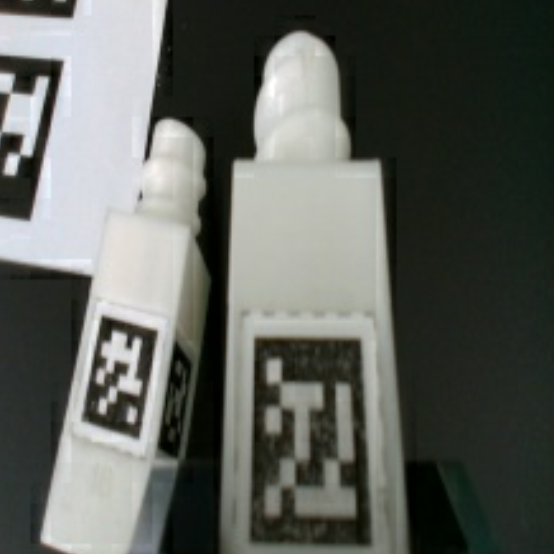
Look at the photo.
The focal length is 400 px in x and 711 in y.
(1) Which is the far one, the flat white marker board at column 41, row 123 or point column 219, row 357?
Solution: The flat white marker board at column 41, row 123.
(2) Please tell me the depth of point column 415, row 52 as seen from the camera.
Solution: Around 17.4 cm.
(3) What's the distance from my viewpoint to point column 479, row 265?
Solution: Around 15.3 cm.
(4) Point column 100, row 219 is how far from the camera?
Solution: Around 17.2 cm.
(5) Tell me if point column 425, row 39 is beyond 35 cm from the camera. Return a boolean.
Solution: False
